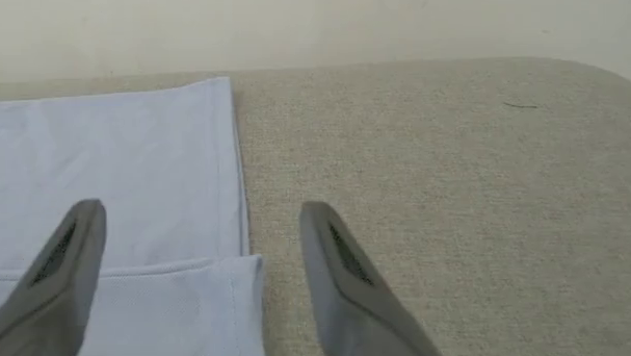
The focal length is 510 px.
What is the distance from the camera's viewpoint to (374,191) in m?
0.290

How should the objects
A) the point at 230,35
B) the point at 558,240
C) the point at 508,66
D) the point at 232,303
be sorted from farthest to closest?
the point at 230,35 > the point at 508,66 > the point at 558,240 > the point at 232,303

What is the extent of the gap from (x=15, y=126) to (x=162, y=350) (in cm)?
21.4

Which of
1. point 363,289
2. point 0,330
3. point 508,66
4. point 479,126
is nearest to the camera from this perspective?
point 0,330

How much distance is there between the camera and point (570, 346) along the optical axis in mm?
234

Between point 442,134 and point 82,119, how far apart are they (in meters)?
0.237

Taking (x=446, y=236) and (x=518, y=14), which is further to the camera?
(x=518, y=14)

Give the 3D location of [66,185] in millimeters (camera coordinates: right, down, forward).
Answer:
(-144, 5, 278)

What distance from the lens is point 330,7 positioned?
1.671ft

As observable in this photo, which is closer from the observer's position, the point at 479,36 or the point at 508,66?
the point at 508,66

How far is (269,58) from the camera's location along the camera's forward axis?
54.2 centimetres

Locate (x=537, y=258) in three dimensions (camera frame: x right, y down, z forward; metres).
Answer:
(0.101, 0.037, 0.266)

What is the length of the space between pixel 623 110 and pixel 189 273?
0.309 meters

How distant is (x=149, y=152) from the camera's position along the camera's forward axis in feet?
0.999

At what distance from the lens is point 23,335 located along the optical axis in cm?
6.7

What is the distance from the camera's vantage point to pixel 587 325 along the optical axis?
242 mm

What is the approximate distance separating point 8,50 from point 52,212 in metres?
0.345

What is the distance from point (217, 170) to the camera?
29.3 centimetres

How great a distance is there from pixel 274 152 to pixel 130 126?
0.332 ft

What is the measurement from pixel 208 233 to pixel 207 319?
49 millimetres

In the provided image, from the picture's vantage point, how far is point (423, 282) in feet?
0.813

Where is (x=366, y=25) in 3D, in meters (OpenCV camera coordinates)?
(0.049, -0.152, 0.526)

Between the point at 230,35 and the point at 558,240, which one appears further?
the point at 230,35
